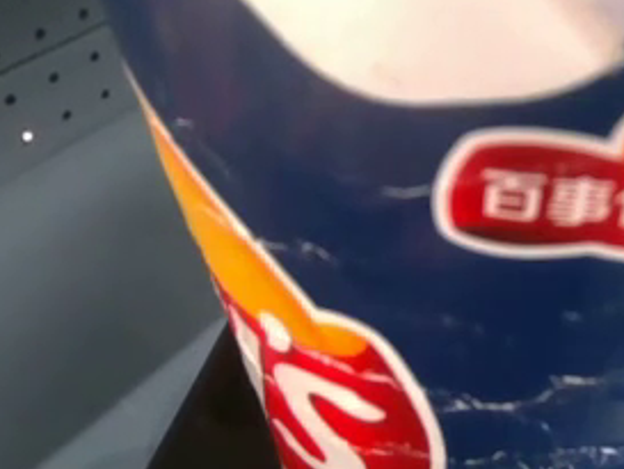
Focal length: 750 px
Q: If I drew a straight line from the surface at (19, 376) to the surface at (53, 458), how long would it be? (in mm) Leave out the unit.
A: 42
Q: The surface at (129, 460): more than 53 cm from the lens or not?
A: No.
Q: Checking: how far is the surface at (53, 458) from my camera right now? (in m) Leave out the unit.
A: 0.289
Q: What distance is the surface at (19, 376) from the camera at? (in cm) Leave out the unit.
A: 31.5
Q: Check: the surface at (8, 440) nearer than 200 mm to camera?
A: No.
